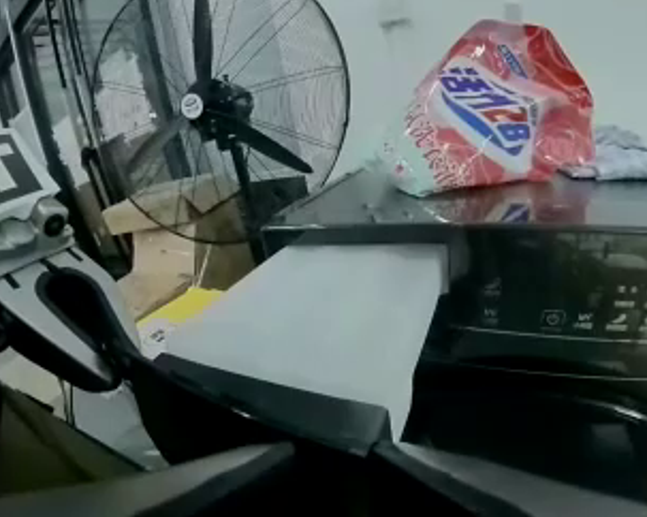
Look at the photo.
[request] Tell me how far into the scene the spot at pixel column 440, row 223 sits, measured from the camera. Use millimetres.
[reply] 253
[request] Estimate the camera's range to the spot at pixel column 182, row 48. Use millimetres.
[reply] 1435
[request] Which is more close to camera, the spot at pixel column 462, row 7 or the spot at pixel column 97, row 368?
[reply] spot at pixel column 97, row 368
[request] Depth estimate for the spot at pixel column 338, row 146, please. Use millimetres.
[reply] 799
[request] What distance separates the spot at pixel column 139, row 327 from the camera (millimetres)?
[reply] 788
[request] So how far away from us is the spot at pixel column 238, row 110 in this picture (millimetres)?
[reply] 841
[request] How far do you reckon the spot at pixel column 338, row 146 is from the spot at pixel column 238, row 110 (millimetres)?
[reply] 300
